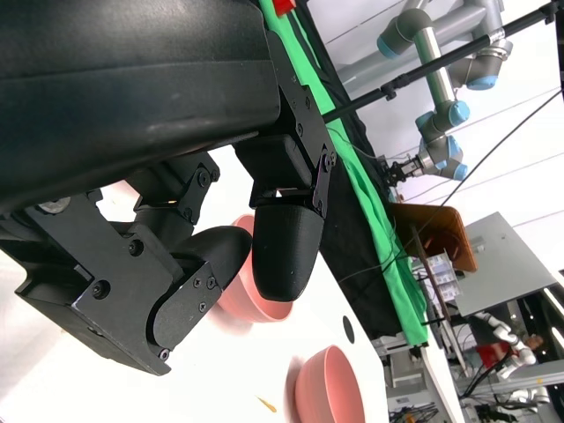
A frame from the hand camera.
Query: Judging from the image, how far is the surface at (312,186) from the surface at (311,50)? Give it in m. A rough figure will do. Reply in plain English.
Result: A string stretched from the surface at (312,186) to the surface at (311,50) would measure 1.20 m.
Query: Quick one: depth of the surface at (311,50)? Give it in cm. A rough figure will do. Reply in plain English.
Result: Relative to the camera, the surface at (311,50) sits at a depth of 120 cm.
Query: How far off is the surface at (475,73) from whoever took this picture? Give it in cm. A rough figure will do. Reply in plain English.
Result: The range from the camera to the surface at (475,73) is 159 cm.
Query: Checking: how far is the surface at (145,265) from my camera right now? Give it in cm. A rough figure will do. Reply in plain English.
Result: In this image, the depth of the surface at (145,265) is roughly 9 cm.
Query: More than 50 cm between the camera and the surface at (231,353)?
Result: no
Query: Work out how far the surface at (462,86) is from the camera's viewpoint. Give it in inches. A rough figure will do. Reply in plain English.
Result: Looking through the camera, the surface at (462,86) is about 72 in away.
